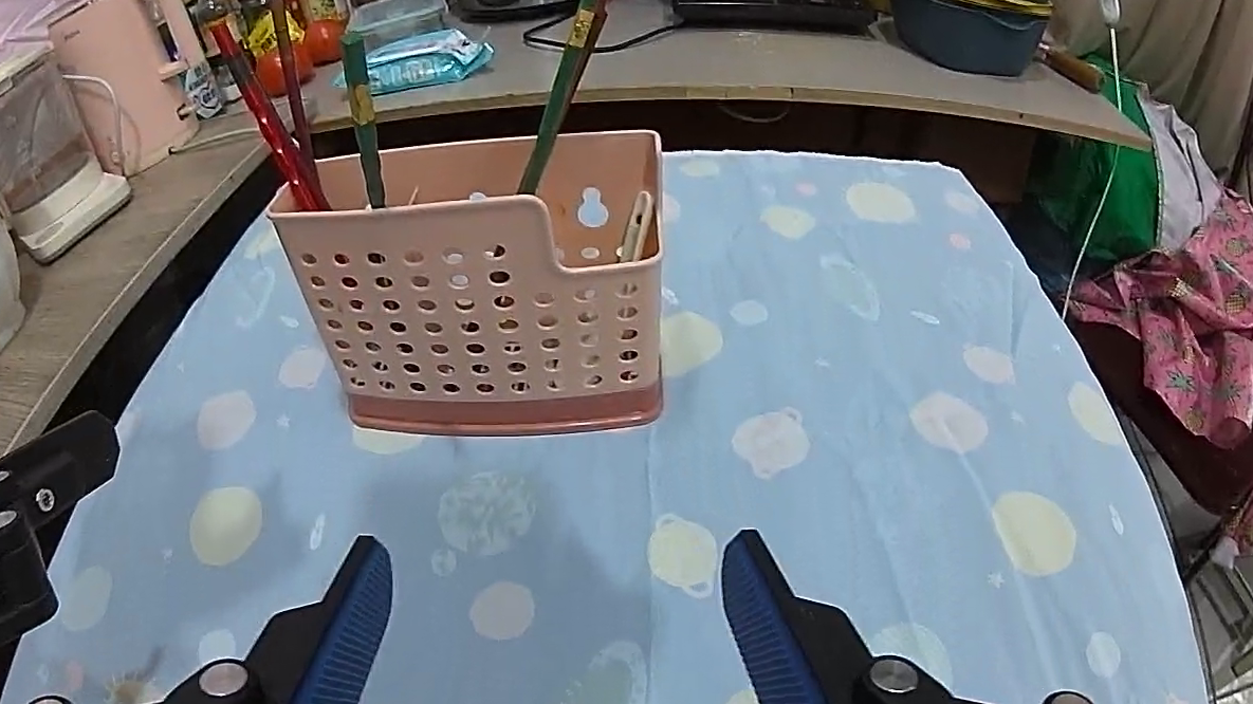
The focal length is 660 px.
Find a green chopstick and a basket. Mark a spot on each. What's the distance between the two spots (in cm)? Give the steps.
Green chopstick: pixel (355, 77), depth ≈ 20.3 cm
Basket: pixel (474, 307), depth ≈ 30.8 cm
Difference across the image ≈ 7.7 cm
Depth difference = 30.8 - 20.3 = 10.5 cm
Total distance = √(difference across the image² + depth difference²) = √(7.7² + 10.5²) = 13.0 cm
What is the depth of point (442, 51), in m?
0.72
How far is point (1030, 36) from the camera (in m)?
0.56
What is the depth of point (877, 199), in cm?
49.3
